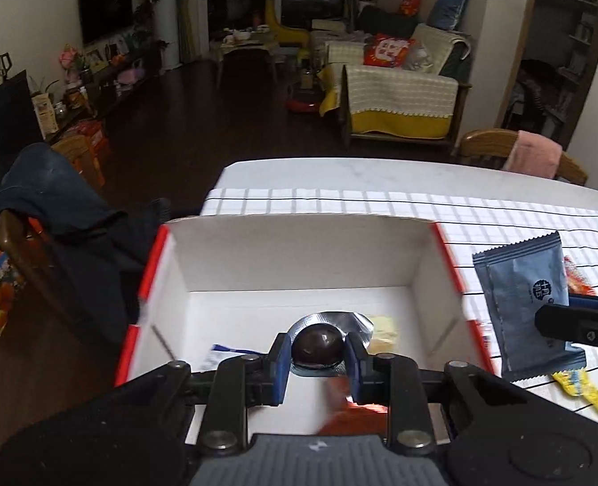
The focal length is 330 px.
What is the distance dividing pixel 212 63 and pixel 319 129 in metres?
2.630

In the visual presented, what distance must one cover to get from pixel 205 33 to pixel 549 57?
4.373 meters

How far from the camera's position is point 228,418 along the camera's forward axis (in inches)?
2.62

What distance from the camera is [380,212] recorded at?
508mm

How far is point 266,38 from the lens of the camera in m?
3.041

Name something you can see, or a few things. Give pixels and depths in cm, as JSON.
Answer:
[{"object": "blue packet", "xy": [523, 295], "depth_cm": 15.6}]

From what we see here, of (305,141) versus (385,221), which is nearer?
(385,221)

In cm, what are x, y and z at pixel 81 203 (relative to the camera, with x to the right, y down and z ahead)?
(-51.6, -10.0, 66.5)

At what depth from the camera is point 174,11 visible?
11.292ft

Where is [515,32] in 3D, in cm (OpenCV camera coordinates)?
(139.2, -142.6, 151.2)

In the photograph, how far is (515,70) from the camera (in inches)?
67.28

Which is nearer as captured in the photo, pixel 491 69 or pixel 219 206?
pixel 219 206

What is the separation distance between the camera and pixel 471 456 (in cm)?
4.5

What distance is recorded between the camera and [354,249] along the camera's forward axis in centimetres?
35.5

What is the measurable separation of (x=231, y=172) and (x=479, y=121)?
2122 millimetres

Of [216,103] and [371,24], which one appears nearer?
[216,103]

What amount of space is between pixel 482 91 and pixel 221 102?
2.177 meters

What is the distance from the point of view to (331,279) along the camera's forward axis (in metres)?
0.385
